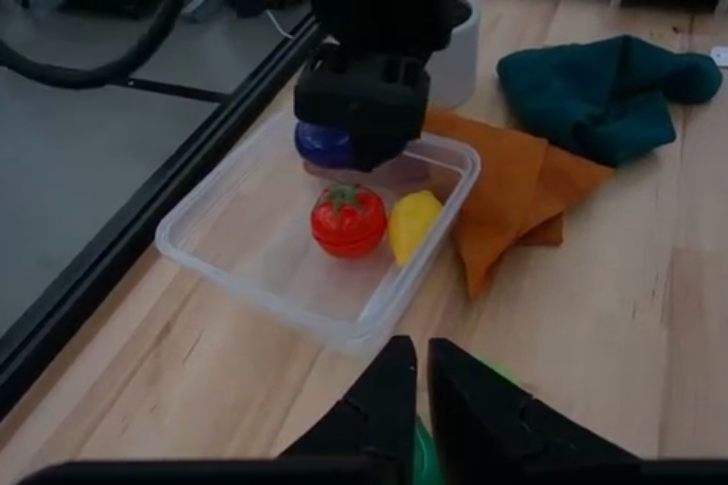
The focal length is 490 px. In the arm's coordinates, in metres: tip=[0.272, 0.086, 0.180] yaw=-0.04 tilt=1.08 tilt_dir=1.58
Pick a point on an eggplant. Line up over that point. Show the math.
Eggplant: at (324, 145)
Spot straight below the gripper: below the picture
Offset right in the picture ≈ -0.054 m
Offset up in the picture ≈ 0.228 m
Picture right, in the arm's axes = (cos(yaw), sin(yaw)) = (cos(-0.04), sin(-0.04)) = (0.999, -0.040)
Picture up, in the arm's axes = (-sin(yaw), cos(yaw)) = (0.040, 0.999)
Move = offset right · picture right + offset up · picture up = -0.054 · (0.999, -0.040) + 0.228 · (0.040, 0.999) = (-0.045, 0.230) m
Target = tip + move = (0.272, 0.086) + (-0.045, 0.230) = (0.227, 0.316) m
Length of the move = √((-0.045)² + 0.230²) = 0.234 m
Lined up before moving (within 0.02 m)? 0.234 ≥ 0.02, so no
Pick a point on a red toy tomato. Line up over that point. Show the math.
Red toy tomato: at (350, 221)
Spot straight below the gripper: below the picture
Offset right in the picture ≈ -0.040 m
Offset up in the picture ≈ 0.194 m
Picture right, in the arm's axes = (cos(yaw), sin(yaw)) = (cos(-0.04), sin(-0.04)) = (0.999, -0.040)
Picture up, in the arm's axes = (-sin(yaw), cos(yaw)) = (0.040, 0.999)
Move = offset right · picture right + offset up · picture up = -0.040 · (0.999, -0.040) + 0.194 · (0.040, 0.999) = (-0.032, 0.195) m
Target = tip + move = (0.272, 0.086) + (-0.032, 0.195) = (0.240, 0.281) m
Length of the move = √((-0.032)² + 0.195²) = 0.198 m
Lined up before moving (within 0.02 m)? 0.198 ≥ 0.02, so no
